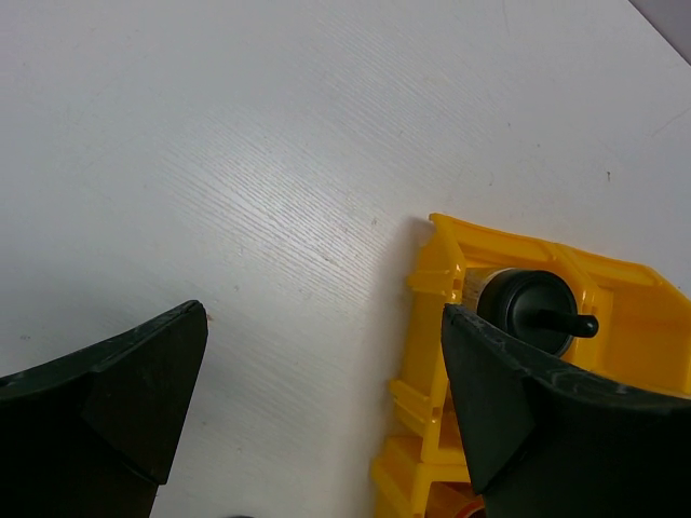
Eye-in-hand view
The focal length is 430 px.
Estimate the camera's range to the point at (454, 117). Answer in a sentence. The distance from the camera to the point at (454, 117) is 14.9 in.
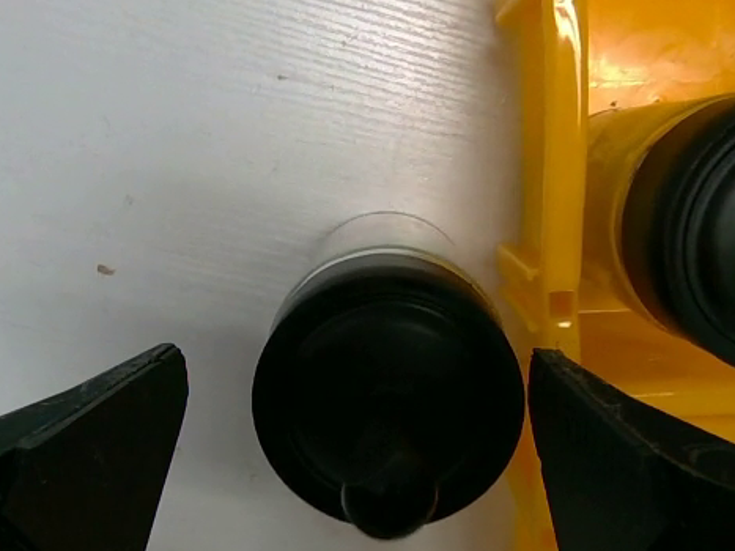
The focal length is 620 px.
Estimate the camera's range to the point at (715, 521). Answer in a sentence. The distance from the camera to the point at (715, 521) is 2.6 in.
